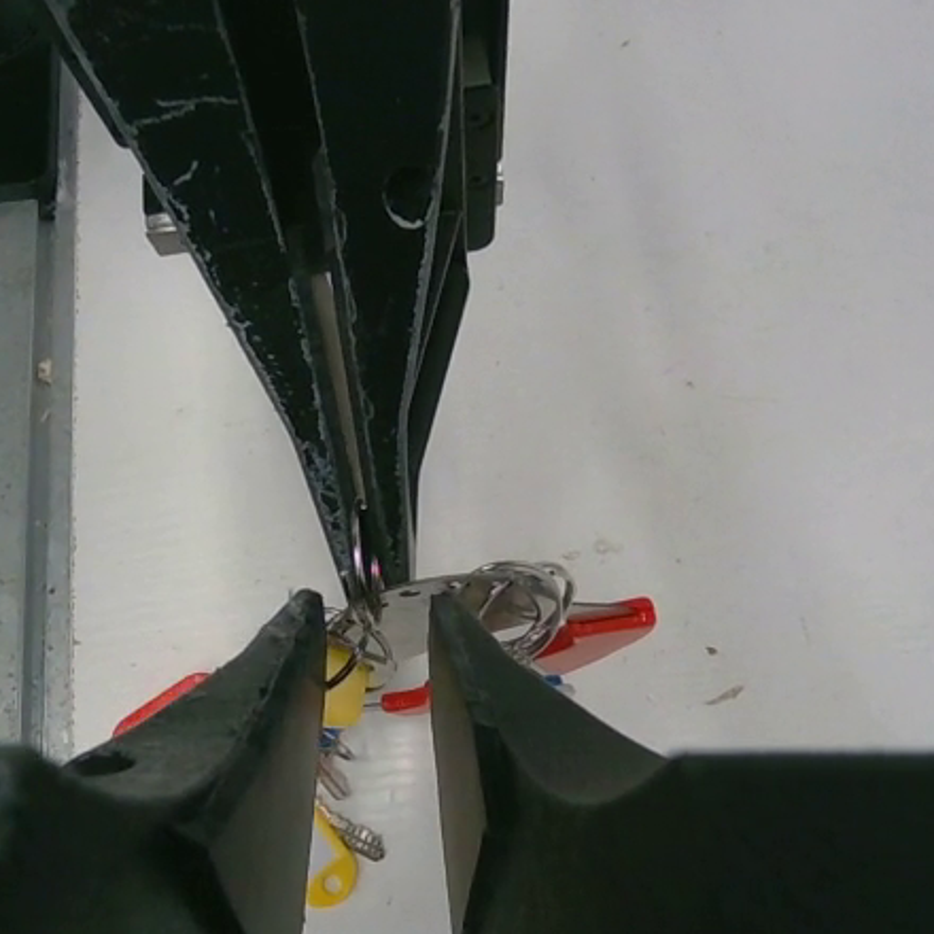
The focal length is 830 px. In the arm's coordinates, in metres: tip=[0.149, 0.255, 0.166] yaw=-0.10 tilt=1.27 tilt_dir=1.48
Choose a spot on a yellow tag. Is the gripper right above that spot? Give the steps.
Yellow tag: pixel (332, 871)
Where the gripper would land: (380, 640)
Error right in the picture ≈ -0.018 m
Error up in the picture ≈ -0.048 m
Picture right, in the arm's axes = (cos(yaw), sin(yaw)) = (cos(-0.10), sin(-0.10)) = (0.995, -0.100)
Picture up, in the arm's axes = (-sin(yaw), cos(yaw)) = (0.100, 0.995)
Move = error right * picture right + error up * picture up = -0.018 * (0.995, -0.100) + (-0.048) * (0.100, 0.995) = (-0.023, -0.046) m
Goal = tip + move = (0.149, 0.255) + (-0.023, -0.046) = (0.126, 0.209) m
Distance to move = sqrt((-0.023)^2 + (-0.046)^2) = 0.051 m
Lined up (within 0.02 m)? 0.051 >= 0.02, so no
